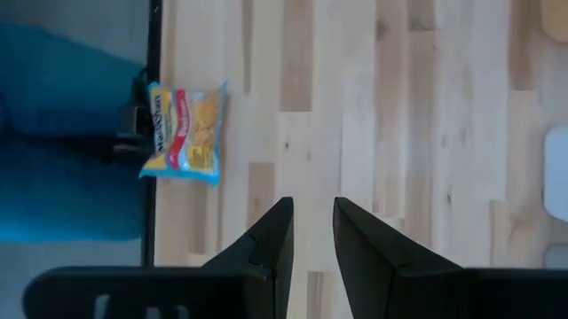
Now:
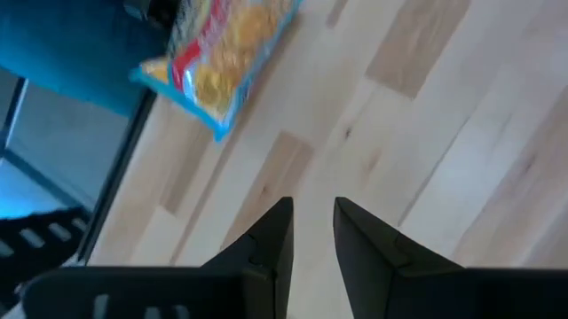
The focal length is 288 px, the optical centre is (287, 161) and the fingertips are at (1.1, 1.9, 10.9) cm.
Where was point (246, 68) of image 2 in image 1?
[213, 136]
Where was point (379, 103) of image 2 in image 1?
[295, 121]
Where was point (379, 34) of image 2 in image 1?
[276, 86]
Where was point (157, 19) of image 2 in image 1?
[142, 134]
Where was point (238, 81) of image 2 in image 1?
[212, 145]
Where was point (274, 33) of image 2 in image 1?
[219, 111]
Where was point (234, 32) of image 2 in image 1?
[198, 120]
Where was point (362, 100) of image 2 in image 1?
[285, 124]
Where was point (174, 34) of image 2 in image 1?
[156, 139]
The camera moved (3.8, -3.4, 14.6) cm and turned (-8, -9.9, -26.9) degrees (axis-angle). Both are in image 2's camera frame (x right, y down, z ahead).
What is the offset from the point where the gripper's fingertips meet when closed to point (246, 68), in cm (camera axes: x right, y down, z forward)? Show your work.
Match in image 1: (213, 136)
Lens distortion: small
Corrected for the turn = (213, 136) rotated by (8, 9.9, 26.9) degrees = (290, 77)
Disparity in x = 290 - 246 = 44 px
Pixels from centre = 290 - 287 = 3 px
Depth = (focal length · move right - pixels from centre · move ahead) / disparity = (288 · 3.8 - 3 · 14.6) / 44 = (1094.4 - 43.8) / 44 = 1050.6 / 44 = 23.9 cm
Right of the camera = (x - centre x) · depth / focal length = (246 - 287) · 23.9 / 288 = -3.4 cm
Down from the camera = (y - centre y) · depth / focal length = (68 - 161) · 23.9 / 288 = -7.7 cm
Offset = (right, down, depth) - fingertips = (-3.4, -7.7, 23.9) - (1.1, 1.9, 10.9) = (-4.5, -9.6, 13.0) cm
If I closed now, would that point be between the fingertips? no
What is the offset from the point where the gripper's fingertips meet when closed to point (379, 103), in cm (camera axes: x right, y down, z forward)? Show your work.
Match in image 1: (295, 121)
Lens distortion: small
Corrected for the turn = (295, 121) rotated by (8, 9.9, 26.9) degrees = (373, 99)
Disparity in x = 373 - 379 = -6 px, too small to triangulate
Depth ≈ 24.2 cm
Right of the camera = (x - centre x) · depth / focal length = (379 - 287) · 24.2 / 288 = 7.7 cm
Down from the camera = (y - centre y) · depth / focal length = (103 - 161) · 24.2 / 288 = -4.9 cm
Offset = (right, down, depth) - fingertips = (7.7, -4.9, 24.2) - (1.1, 1.9, 10.9) = (6.6, -6.8, 13.3) cm
If I closed now, would that point be between the fingertips? no
